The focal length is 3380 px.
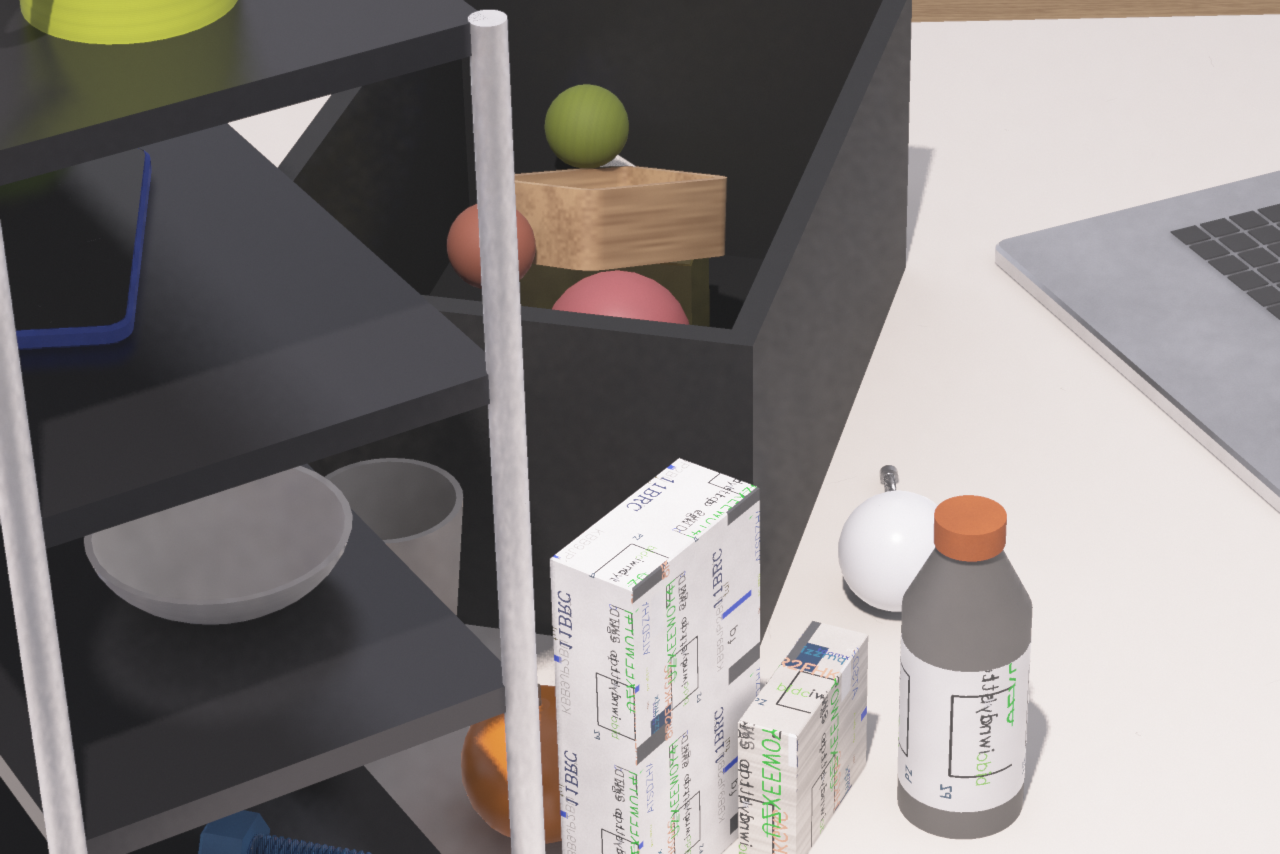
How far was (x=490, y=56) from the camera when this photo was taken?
114.9cm

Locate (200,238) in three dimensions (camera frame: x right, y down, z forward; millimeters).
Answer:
(-171, -73, 1311)

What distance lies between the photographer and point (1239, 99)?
2038 millimetres

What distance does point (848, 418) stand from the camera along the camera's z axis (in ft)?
5.706

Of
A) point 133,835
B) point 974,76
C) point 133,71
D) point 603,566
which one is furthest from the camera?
point 974,76

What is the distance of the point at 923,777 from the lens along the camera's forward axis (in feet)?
4.721

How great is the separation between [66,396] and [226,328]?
70 mm

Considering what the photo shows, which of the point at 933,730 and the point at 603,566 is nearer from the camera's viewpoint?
the point at 603,566

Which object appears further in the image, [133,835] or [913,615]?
[913,615]

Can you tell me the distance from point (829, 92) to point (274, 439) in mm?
693

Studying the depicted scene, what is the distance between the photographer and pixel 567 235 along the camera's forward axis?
1626 millimetres

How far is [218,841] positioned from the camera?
1.392m

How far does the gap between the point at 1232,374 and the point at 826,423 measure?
22.5 centimetres

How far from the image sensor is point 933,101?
2.044m

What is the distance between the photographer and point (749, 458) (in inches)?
59.11

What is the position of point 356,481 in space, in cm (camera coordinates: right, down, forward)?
(-12.7, 2.4, 151.1)

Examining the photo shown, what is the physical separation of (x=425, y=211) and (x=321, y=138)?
185 millimetres

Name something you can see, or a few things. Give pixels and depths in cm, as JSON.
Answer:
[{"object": "box", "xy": [657, 665], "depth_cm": 134.7}, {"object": "bolt", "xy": [889, 477], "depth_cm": 167.7}]
